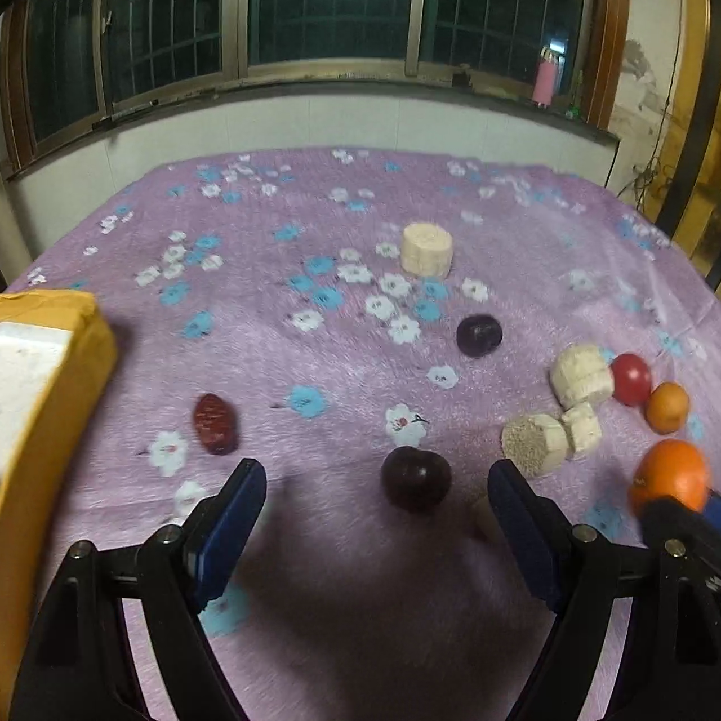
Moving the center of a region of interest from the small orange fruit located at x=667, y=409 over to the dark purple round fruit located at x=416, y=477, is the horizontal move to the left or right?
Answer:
left
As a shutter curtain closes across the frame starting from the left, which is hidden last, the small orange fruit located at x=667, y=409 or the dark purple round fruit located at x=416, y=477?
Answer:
the small orange fruit
